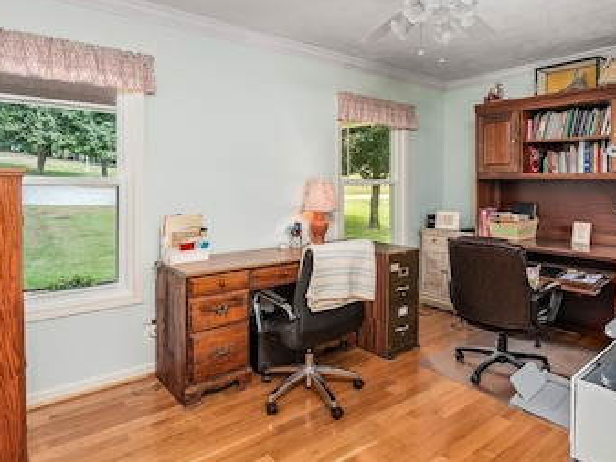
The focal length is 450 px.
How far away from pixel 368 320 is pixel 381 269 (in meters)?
0.41

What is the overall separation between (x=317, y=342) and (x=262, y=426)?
0.49 m

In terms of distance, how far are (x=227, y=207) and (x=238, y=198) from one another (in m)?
0.11

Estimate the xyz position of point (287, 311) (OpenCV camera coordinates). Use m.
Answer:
(-0.10, 0.42, 2.54)

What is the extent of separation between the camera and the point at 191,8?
2.75m

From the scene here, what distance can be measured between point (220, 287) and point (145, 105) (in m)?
1.24

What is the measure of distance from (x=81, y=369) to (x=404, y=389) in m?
1.91

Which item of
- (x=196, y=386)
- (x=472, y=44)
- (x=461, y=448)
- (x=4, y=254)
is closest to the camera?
(x=4, y=254)

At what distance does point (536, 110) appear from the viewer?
3.59 metres

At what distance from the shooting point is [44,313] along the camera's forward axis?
2660mm

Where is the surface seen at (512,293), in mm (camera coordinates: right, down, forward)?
(1202, 345, 2603)

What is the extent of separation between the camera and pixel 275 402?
8.43 feet

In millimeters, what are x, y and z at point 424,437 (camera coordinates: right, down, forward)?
(589, 999, 2314)

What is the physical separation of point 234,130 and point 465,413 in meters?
2.32

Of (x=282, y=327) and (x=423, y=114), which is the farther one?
(x=423, y=114)

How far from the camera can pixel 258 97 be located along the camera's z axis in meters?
3.31

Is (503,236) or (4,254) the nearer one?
(4,254)

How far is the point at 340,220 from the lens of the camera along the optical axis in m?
3.91

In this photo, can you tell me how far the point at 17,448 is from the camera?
1.94 metres

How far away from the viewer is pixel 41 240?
2.71 m

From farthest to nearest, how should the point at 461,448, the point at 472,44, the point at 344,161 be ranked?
the point at 344,161 > the point at 472,44 > the point at 461,448

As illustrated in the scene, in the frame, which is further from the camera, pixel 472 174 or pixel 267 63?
pixel 472 174

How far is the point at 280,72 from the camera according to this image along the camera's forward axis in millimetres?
3395
